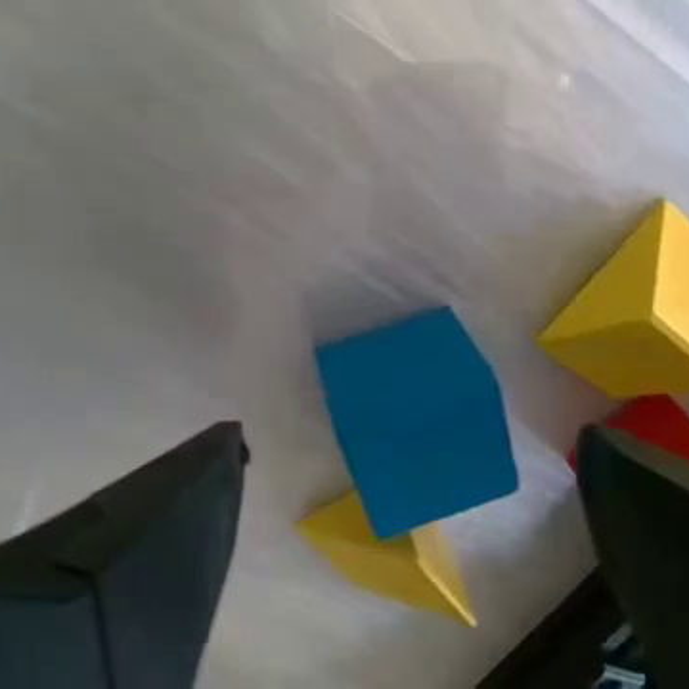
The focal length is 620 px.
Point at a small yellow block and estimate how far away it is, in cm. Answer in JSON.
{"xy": [391, 555], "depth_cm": 13.9}
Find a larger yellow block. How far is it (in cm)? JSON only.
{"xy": [649, 305], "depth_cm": 11.4}
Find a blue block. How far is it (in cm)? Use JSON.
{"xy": [416, 416], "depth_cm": 11.6}
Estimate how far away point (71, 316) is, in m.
0.126
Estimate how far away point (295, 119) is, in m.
0.113
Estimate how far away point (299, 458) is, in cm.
15.1
